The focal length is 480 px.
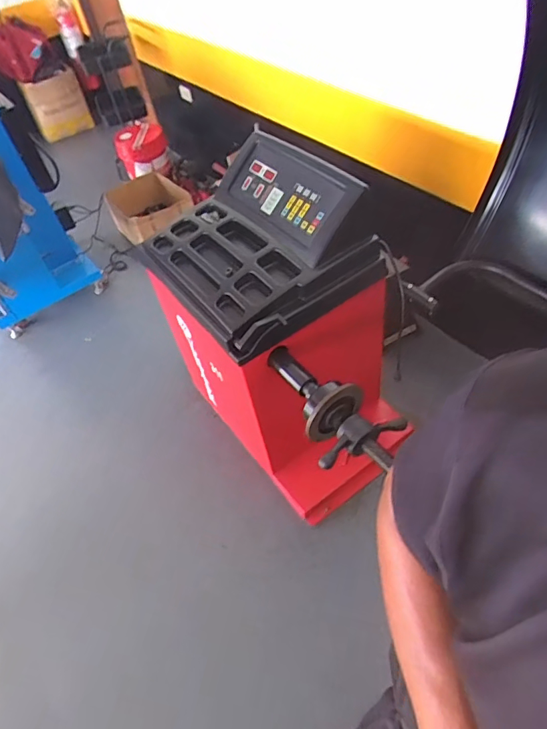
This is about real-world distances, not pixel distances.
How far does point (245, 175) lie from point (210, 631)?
4.702 ft

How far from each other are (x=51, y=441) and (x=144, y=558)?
0.608 metres

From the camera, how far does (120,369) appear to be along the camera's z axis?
218.1cm

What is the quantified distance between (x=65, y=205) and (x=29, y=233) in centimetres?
53.4

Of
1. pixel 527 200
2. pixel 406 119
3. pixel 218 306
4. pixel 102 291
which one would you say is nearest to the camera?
pixel 218 306

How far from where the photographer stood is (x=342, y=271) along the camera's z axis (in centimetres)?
130.7

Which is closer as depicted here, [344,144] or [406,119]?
[406,119]

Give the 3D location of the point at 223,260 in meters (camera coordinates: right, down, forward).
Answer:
(-0.140, -0.293, 1.358)

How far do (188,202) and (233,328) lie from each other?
1745 millimetres

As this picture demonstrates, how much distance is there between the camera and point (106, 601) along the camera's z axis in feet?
5.121

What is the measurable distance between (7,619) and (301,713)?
3.118 ft

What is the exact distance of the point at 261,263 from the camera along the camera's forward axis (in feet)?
4.329

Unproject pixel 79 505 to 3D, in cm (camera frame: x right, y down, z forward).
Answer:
(-68.8, 50.0, 171.3)

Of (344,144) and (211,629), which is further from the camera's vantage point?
(344,144)

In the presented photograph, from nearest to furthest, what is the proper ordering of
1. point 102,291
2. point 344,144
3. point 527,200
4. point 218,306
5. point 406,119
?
1. point 218,306
2. point 527,200
3. point 406,119
4. point 344,144
5. point 102,291

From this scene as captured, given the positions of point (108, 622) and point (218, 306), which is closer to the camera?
point (218, 306)

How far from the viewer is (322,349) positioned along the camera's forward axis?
1.458 metres

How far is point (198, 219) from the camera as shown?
149.3cm

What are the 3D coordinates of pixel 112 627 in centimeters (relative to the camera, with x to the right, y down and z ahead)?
(-51.1, 83.5, 153.4)

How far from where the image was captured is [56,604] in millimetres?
1532

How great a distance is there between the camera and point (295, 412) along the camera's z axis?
1.507 m

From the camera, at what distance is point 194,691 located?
4.835ft

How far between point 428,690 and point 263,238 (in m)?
1.170
